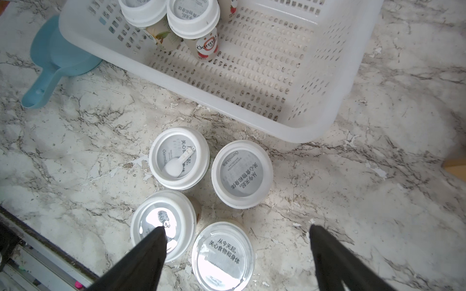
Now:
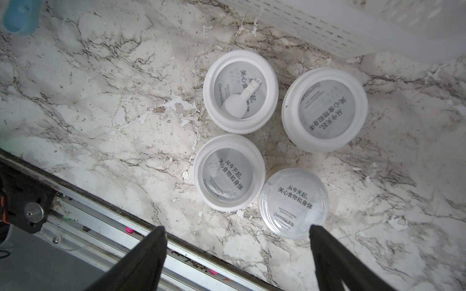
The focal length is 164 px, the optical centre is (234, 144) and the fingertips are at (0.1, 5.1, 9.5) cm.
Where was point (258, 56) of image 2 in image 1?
[192, 131]
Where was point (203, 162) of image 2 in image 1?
[140, 215]
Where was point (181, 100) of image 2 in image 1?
[147, 158]
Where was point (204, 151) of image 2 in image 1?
[142, 205]
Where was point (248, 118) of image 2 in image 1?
[181, 177]
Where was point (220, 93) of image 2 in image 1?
[163, 157]
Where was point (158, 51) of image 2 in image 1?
[135, 120]
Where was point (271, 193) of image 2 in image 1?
[203, 246]
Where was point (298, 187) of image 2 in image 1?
[227, 241]
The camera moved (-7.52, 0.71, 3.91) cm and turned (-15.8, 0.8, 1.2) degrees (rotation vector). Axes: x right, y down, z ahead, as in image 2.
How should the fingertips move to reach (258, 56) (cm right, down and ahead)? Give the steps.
In image 1: (192, 131)
Lens distortion: small
With the camera's turn undone = (192, 131) rotated by (15.8, -0.8, -1.2) degrees = (186, 84)
Disparity in x = 186 - 258 = -72 px
Pixels from centre = 186 - 234 = -48 px
Depth = (focal length * move right - pixels from centre * move ahead) / disparity = (164 * (-7.52) - (-48) * 3.91) / (-72) = (-1233.28 - (-187.68)) / (-72) = -1045.6 / (-72) = 14.5 cm
Right of the camera: about 2.2 cm
Down from the camera: about -7.4 cm
Offset = (right, down, depth) - fingertips = (2.2, -7.4, 14.5) - (0.1, 5.1, 9.5) = (2.1, -12.5, 5.0) cm
Between the fingers? no
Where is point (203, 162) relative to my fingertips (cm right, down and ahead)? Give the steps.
In image 1: (140, 215)
Lens distortion: small
With the camera's turn undone = (140, 215) rotated by (15.8, -0.8, -1.2) degrees = (145, 168)
Disparity in x = 145 - 203 = -58 px
Pixels from centre = 145 - 234 = -89 px
Depth = (focal length * move right - pixels from centre * move ahead) / disparity = (164 * (-7.52) - (-89) * 3.91) / (-58) = (-1233.28 - (-347.99)) / (-58) = -885.29 / (-58) = 15.3 cm
Right of the camera = (x - centre x) * depth / focal length = (203 - 234) * 15.3 / 164 = -2.9 cm
Down from the camera = (y - centre y) * depth / focal length = (162 - 144) * 15.3 / 164 = 1.7 cm
Offset = (right, down, depth) - fingertips = (-2.9, 1.7, 15.3) - (0.1, 5.1, 9.5) = (-3.0, -3.4, 5.8) cm
Between the fingers? no
